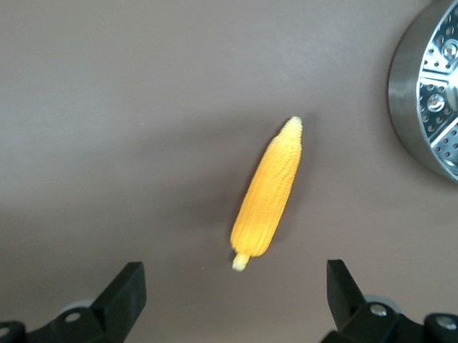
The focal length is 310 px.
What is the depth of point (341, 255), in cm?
41.5
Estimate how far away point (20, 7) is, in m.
0.364
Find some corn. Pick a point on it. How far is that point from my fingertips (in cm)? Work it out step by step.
Where the fingertips would meet: pixel (236, 265), depth ≈ 16.4 cm
Corn: pixel (267, 195), depth ≈ 36.3 cm
Forward = object depth - fingertip depth = 36.3 - 16.4 = 19.9 cm
Right of the fingertips ≈ 2.3 cm
Down from the fingertips ≈ -1.0 cm
Total distance = sqrt(forward^2 + right^2 + down^2) = sqrt(19.9^2 + 2.3^2 + (-1.0)^2) = 20.1 cm
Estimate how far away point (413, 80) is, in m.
0.285
